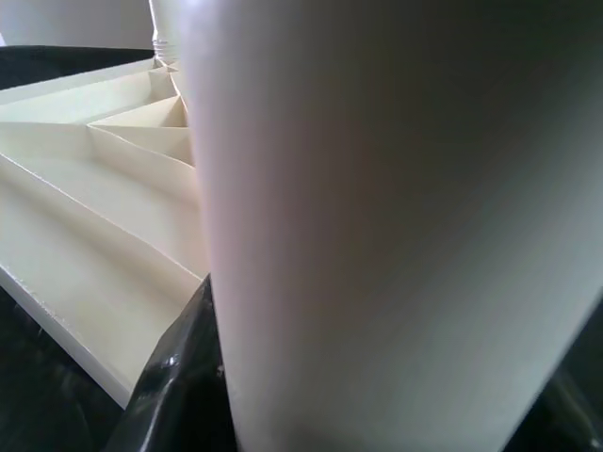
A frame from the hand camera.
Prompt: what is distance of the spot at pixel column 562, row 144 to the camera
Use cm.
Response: The spot at pixel column 562, row 144 is at a depth of 4 centimeters.

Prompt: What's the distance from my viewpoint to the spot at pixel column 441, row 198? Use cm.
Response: The camera is separated from the spot at pixel column 441, row 198 by 5 centimeters.

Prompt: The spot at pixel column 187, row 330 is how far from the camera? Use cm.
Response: From the viewpoint of this photo, the spot at pixel column 187, row 330 is 6 centimeters away.

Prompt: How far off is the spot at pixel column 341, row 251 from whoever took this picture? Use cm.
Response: The image puts the spot at pixel column 341, row 251 at a depth of 5 centimeters.

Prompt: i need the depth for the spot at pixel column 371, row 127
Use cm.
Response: The spot at pixel column 371, row 127 is at a depth of 5 centimeters.

